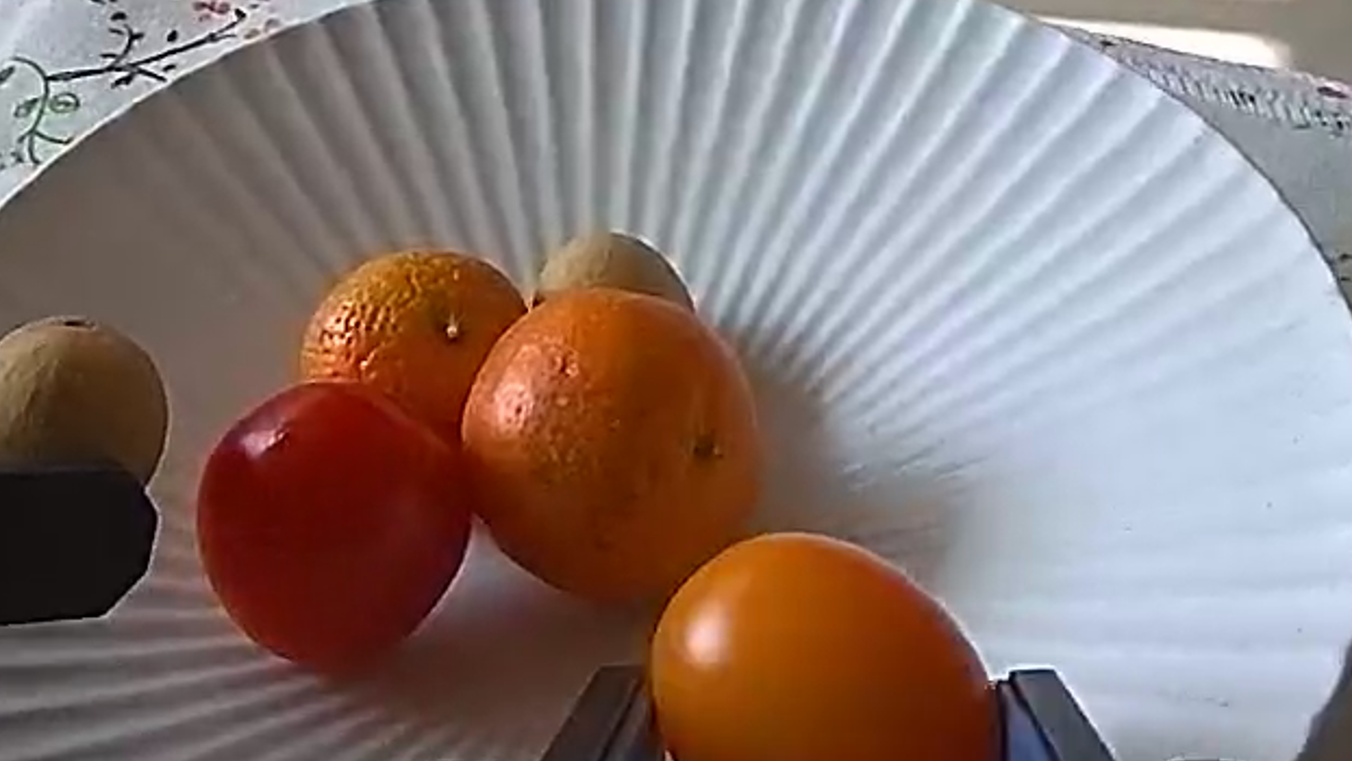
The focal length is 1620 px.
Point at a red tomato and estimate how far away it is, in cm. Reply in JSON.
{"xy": [329, 520], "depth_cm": 19.0}
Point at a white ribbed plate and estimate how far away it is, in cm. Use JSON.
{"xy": [1014, 205], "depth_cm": 25.1}
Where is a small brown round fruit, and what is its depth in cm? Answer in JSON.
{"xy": [68, 394], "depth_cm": 17.5}
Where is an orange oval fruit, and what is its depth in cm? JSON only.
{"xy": [822, 709], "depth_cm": 13.0}
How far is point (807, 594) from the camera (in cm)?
13.5
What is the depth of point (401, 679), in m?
0.209
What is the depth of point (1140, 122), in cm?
24.7
